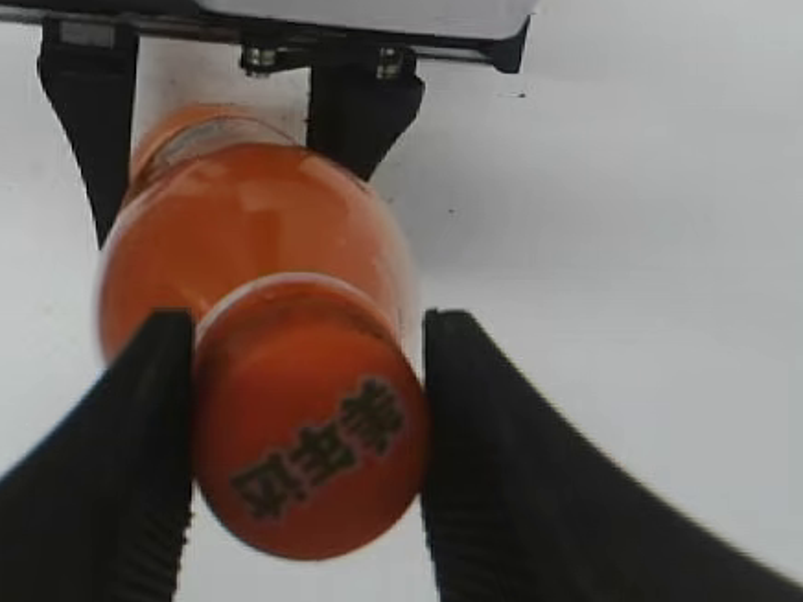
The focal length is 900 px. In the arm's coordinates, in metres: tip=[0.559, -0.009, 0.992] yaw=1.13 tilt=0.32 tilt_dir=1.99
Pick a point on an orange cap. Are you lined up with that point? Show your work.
Orange cap: pixel (312, 448)
Where the gripper would land: (312, 377)
Gap right in the picture ≈ -0.004 m
Gap up in the picture ≈ 0.000 m
Picture right, in the arm's axes = (cos(yaw), sin(yaw)) = (cos(1.13), sin(1.13)) = (0.427, 0.904)
Picture up, in the arm's axes = (-sin(yaw), cos(yaw)) = (-0.904, 0.427)
Move = gap right · picture right + gap up · picture up = -0.004 · (0.427, 0.904) + 0.000 · (-0.904, 0.427) = (-0.002, -0.004) m
New position = tip + move = (0.559, -0.009) + (-0.002, -0.004) = (0.557, -0.013) m
Length of the move = √((-0.002)² + (-0.004)²) = 0.004 m
Lined up (within 0.02 m)? 0.004 < 0.02, so yes
